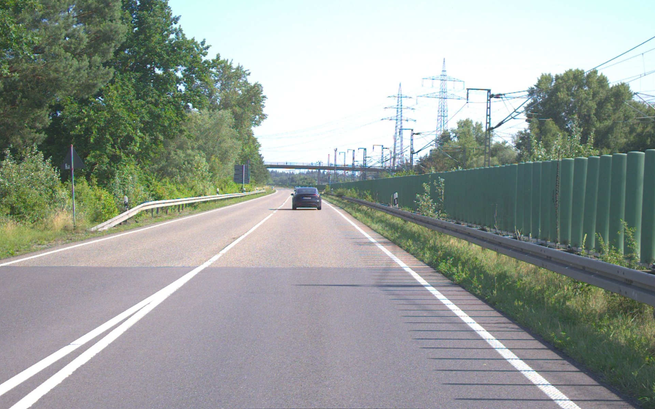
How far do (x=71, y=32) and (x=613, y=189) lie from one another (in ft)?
77.3

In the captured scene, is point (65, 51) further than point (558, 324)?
Yes

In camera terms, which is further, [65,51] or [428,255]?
[65,51]

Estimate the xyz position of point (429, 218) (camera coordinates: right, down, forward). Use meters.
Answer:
(2.97, 0.41, 34.14)

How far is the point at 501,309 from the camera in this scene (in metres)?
14.4

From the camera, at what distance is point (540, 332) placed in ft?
40.2

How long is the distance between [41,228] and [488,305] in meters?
23.3

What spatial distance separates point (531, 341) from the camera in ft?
38.1

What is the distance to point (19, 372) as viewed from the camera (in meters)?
9.47

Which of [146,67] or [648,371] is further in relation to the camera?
[146,67]

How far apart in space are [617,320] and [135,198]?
37.6 m

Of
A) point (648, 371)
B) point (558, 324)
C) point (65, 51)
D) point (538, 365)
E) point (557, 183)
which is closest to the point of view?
point (648, 371)

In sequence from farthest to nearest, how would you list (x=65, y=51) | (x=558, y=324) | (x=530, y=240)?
1. (x=65, y=51)
2. (x=530, y=240)
3. (x=558, y=324)

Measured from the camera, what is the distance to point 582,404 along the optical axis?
327 inches

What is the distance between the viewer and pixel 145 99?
56.8 m

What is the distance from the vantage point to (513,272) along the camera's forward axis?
18765mm

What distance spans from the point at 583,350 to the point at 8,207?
28.5 m

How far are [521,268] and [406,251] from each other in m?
7.45

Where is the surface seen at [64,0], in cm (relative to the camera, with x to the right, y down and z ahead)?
(-770, -593, 3424)

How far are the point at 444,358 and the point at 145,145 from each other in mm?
48448

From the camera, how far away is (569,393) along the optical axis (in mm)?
8751

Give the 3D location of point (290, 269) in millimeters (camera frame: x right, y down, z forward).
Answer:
(-650, 1144, 20560)

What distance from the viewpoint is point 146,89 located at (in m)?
58.6
